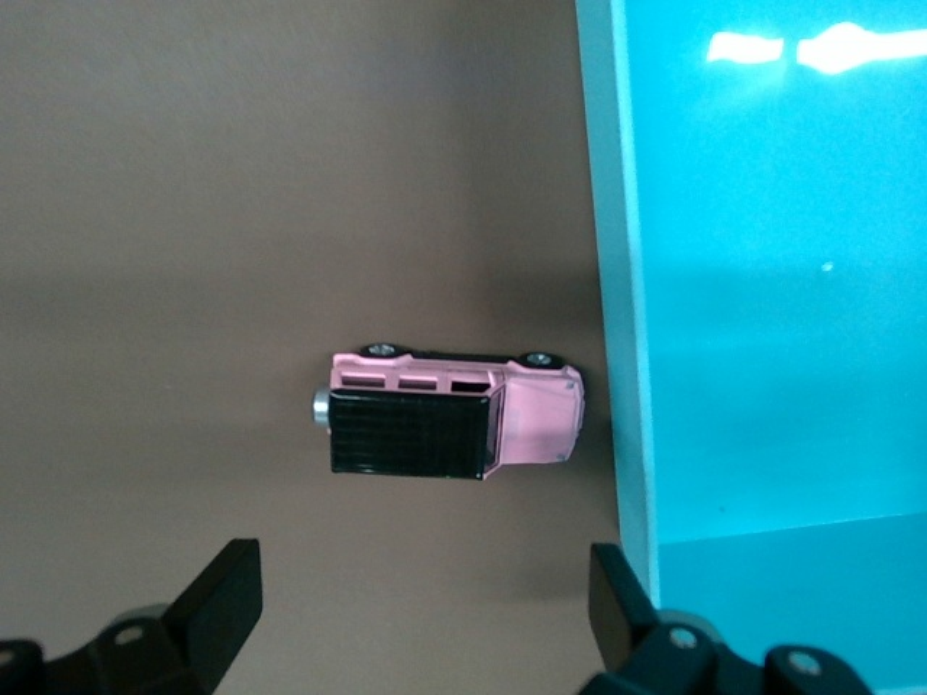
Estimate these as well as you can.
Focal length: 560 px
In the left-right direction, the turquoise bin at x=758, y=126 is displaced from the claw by 5.8 inches to the right.
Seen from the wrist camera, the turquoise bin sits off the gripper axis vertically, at 5.9 inches up.
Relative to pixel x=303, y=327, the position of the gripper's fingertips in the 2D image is lower.
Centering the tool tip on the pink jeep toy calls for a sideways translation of 0.7 inches to the left.
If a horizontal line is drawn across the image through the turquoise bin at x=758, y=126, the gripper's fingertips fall below it.
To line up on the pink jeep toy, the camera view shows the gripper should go up.
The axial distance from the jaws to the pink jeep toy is 3.5 inches.
